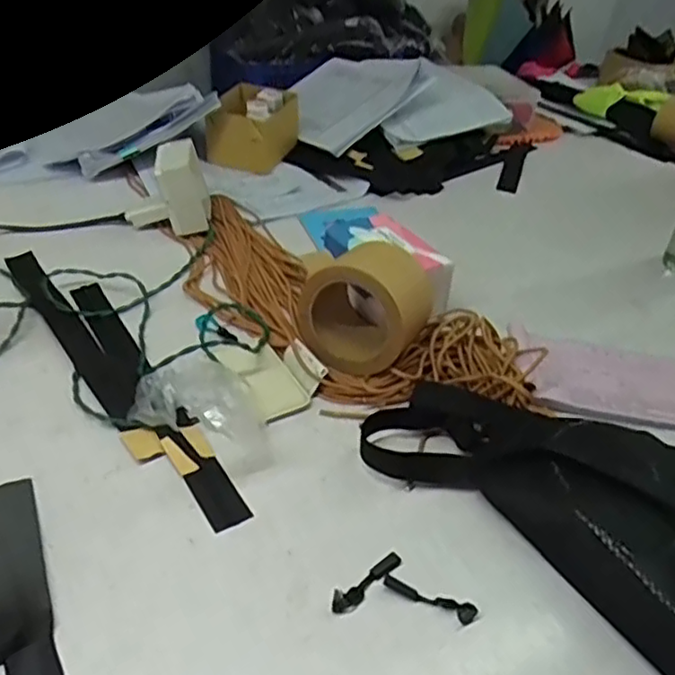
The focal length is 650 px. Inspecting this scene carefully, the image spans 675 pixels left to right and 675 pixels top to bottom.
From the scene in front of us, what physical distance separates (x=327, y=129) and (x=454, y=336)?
0.514 metres

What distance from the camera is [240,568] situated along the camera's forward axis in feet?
1.473

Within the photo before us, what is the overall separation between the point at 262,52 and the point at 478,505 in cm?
180.2

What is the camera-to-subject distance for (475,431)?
53.1cm

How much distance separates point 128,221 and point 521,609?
60.7cm

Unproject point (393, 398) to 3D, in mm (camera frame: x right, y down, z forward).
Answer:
(51, 55, 591)

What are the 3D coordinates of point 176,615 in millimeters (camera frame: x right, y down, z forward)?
(-103, 178, 419)

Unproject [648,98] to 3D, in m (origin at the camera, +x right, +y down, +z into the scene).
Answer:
(0.606, -0.466, 1.275)

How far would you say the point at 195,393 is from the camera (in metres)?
0.537

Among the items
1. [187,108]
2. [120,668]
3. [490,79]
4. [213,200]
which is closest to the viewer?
[120,668]

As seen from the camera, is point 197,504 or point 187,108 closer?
point 197,504

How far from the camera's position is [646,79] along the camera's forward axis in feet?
4.164

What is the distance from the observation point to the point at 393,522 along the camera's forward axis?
0.481m

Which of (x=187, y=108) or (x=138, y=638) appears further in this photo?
(x=187, y=108)

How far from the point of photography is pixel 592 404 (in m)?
0.602

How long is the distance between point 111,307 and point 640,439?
1.666 feet

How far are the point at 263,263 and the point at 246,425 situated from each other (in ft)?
0.886

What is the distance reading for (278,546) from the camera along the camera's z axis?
46.4 cm

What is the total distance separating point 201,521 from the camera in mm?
474

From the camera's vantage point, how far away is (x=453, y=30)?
8.217 feet

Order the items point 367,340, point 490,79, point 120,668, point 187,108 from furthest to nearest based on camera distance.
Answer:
point 490,79 > point 187,108 > point 367,340 > point 120,668

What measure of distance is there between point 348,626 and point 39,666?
7.33 inches

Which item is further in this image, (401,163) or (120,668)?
(401,163)
